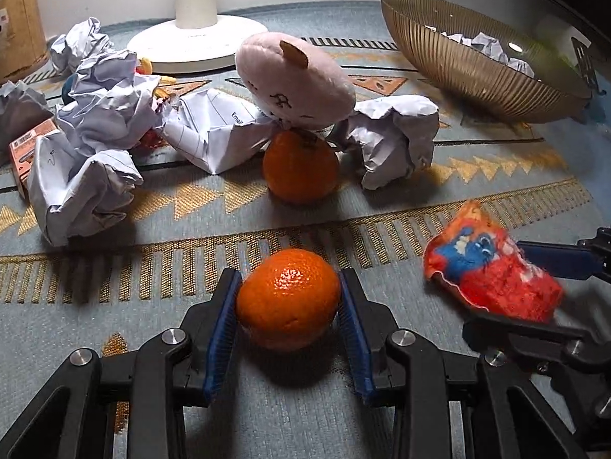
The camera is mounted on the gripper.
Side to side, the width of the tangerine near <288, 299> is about 38 mm.
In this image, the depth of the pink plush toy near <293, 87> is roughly 116 mm.
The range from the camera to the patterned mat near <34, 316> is 109 mm.
